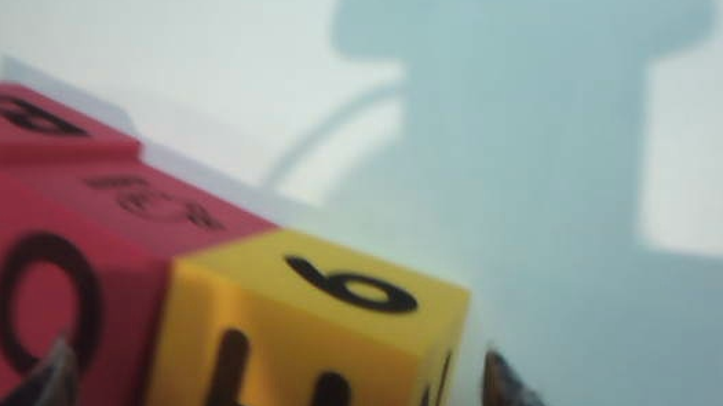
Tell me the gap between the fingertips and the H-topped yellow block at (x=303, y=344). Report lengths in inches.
0.2 in
